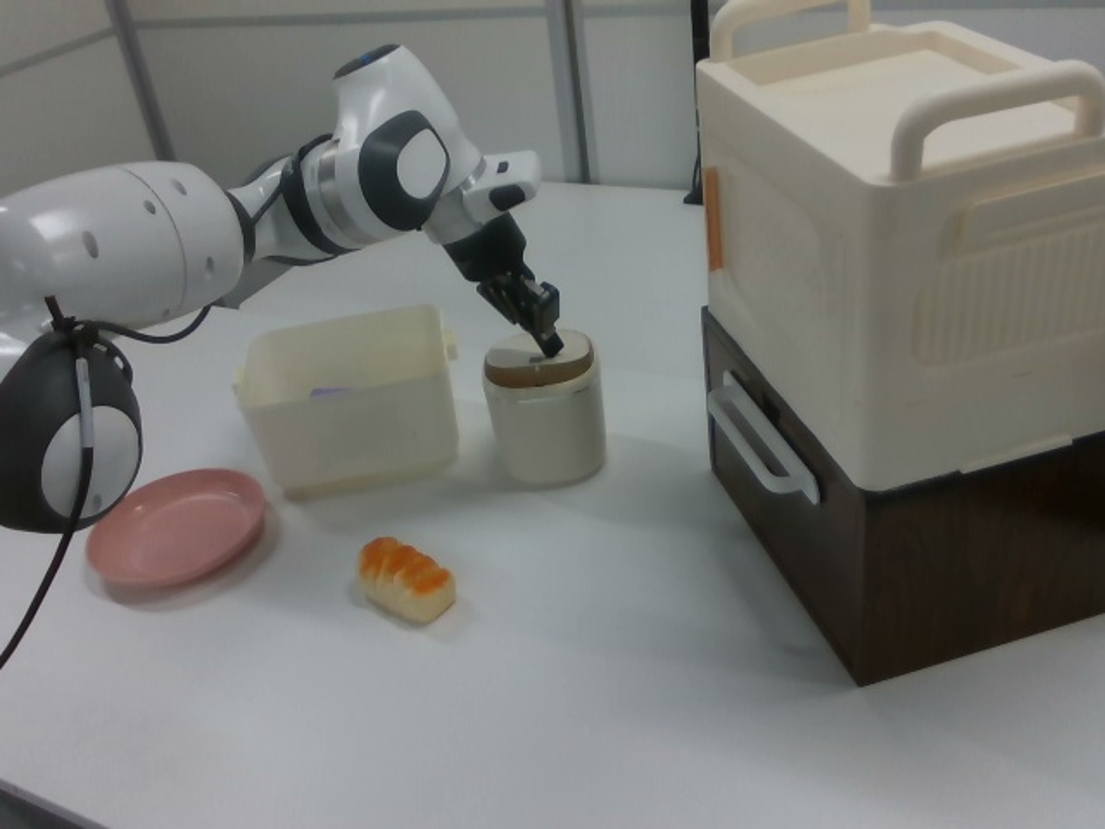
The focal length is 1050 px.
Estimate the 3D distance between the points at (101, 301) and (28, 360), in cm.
6.8
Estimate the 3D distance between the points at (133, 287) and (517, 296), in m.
0.461
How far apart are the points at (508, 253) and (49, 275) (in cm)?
48.4
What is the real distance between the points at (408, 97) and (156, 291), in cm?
33.8
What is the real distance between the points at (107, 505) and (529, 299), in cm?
53.0
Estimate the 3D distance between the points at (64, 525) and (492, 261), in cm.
51.9
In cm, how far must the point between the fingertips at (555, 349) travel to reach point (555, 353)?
1.5
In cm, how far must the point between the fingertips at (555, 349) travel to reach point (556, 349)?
1.6
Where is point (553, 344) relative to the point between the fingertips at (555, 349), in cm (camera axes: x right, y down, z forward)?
-0.2, -0.4, -2.1
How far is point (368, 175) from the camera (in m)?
0.870
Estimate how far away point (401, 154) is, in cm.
88.0
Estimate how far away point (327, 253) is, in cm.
95.0
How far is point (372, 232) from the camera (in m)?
0.904
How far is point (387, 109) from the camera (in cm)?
90.4
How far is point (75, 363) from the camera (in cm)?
60.5
